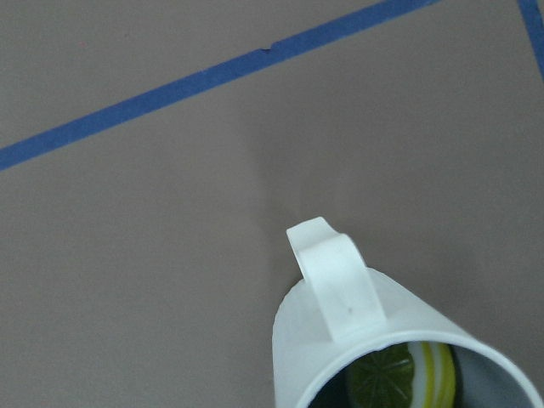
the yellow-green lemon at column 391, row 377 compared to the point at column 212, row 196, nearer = The yellow-green lemon at column 391, row 377
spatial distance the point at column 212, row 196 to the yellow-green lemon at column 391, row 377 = 11.7cm
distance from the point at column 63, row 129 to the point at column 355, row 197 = 15.1cm
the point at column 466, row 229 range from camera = 20.8cm
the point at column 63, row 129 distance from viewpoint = 19.6cm
